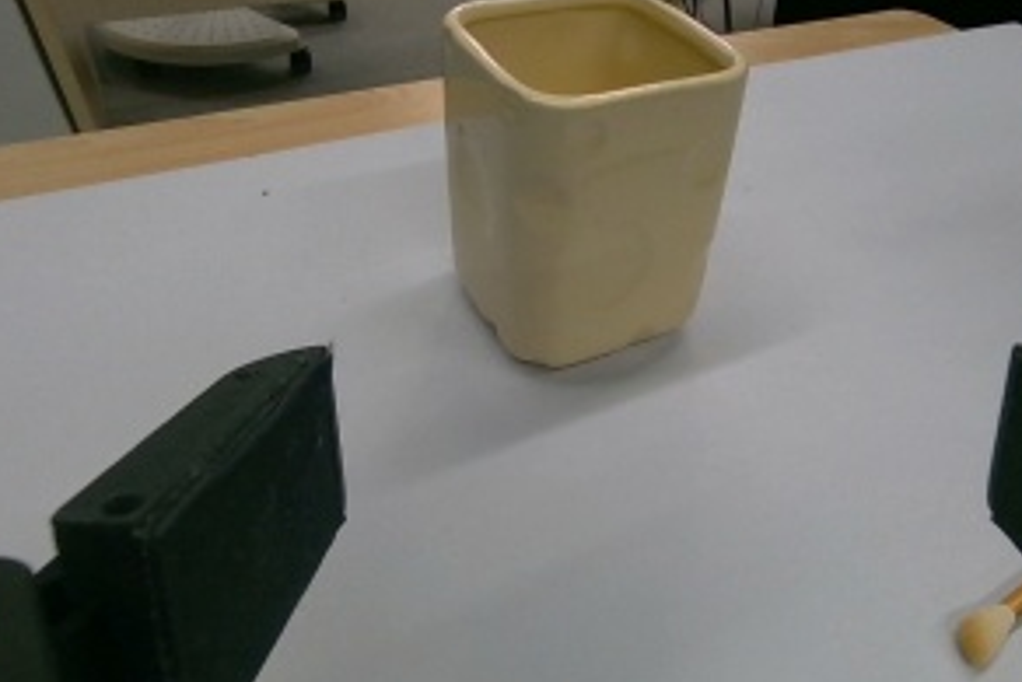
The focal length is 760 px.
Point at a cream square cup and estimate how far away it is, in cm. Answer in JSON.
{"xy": [565, 148], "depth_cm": 21.5}
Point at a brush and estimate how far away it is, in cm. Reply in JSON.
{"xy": [985, 631], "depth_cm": 21.2}
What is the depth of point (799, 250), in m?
0.35
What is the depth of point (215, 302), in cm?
29.9
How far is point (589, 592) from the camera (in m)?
0.22
